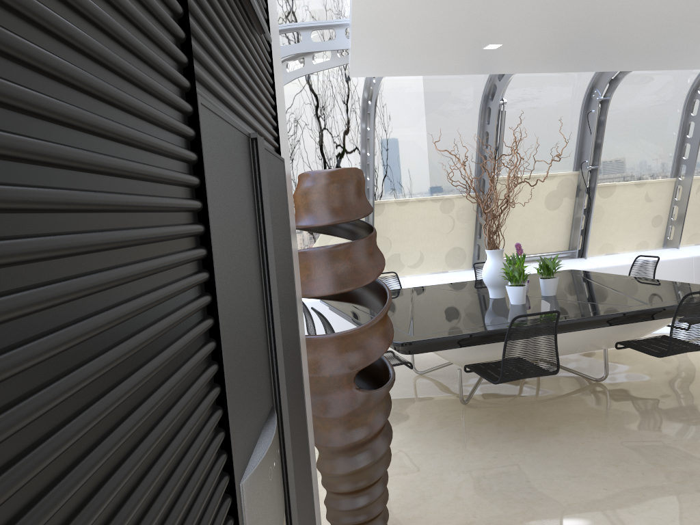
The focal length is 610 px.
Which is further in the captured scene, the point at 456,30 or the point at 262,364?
the point at 456,30

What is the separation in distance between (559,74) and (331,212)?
5.83 metres

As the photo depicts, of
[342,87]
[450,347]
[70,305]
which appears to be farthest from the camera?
[342,87]

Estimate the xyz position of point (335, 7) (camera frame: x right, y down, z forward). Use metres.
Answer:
(-0.11, -2.03, 4.83)

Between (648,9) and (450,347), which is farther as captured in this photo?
(648,9)

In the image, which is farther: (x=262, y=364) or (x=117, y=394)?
(x=262, y=364)

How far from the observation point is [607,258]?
8.40 meters

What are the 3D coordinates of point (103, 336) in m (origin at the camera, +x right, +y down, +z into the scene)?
(-0.19, 0.06, 0.47)

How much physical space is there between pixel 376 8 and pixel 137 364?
376 centimetres

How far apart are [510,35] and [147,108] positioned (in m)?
4.71

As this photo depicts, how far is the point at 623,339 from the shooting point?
16.3 ft

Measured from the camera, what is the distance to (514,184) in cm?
504

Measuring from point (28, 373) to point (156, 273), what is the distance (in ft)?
0.80

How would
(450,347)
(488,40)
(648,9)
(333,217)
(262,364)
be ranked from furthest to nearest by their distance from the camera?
(488,40), (648,9), (450,347), (333,217), (262,364)

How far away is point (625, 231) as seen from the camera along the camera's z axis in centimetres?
868

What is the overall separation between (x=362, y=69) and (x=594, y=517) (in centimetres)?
406

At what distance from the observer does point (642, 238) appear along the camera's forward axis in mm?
8812

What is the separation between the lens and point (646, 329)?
16.1 ft

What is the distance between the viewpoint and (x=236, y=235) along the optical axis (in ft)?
3.28

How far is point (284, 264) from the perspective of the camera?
1.62 metres

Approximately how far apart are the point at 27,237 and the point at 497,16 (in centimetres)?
440

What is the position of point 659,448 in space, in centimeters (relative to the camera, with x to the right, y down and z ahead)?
(194, 117, 381)

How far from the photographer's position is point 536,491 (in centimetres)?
337
